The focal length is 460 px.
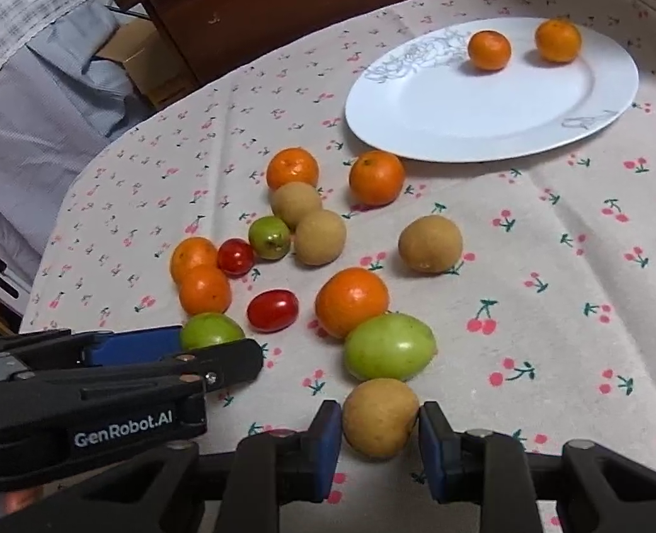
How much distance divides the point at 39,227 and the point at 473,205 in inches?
29.06

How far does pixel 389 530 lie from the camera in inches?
5.71

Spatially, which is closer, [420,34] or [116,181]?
[420,34]

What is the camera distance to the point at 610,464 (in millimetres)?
71

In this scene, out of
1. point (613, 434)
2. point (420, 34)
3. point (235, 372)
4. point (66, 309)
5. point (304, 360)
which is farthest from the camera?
point (420, 34)

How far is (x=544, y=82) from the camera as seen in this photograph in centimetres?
27.4

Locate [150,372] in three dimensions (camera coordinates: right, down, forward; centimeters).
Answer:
(-6.2, 3.5, 15.1)

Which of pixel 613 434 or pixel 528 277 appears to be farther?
pixel 528 277

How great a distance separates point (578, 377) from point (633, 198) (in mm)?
103

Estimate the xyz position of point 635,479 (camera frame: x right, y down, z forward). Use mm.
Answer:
(54, 38, 64)

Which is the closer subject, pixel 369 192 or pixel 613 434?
pixel 613 434

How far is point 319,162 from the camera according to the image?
0.312 m

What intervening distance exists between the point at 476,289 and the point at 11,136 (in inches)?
29.16

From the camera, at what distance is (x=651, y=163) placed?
0.659ft

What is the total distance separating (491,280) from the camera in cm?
19.7

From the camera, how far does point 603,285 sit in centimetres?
17.1

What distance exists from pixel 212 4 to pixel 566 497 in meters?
0.564

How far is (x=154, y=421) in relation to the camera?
13.3cm

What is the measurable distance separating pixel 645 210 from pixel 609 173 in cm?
3.3

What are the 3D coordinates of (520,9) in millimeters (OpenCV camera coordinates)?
(175, -250, 372)

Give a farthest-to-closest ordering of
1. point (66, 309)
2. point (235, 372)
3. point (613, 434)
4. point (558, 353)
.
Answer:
point (66, 309), point (235, 372), point (558, 353), point (613, 434)

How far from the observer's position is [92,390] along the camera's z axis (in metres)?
0.128

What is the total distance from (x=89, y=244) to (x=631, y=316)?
411mm
